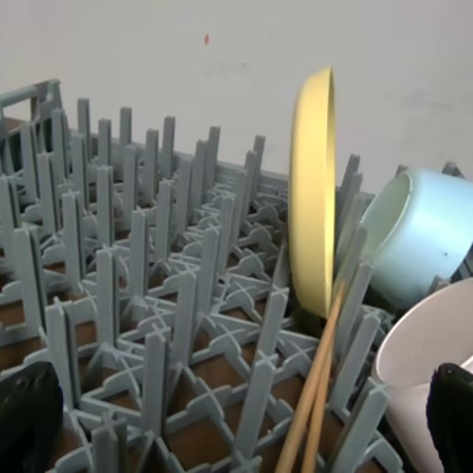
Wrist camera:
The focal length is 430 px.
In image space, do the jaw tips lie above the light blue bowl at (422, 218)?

no

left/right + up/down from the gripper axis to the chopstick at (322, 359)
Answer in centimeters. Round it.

right: 5 and down: 12

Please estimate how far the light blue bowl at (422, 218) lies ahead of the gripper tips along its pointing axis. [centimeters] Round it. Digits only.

21

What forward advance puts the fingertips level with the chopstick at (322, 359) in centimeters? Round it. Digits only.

14

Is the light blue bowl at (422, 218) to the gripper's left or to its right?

right

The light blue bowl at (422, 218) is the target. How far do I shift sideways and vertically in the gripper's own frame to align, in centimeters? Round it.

right: 13 and down: 5

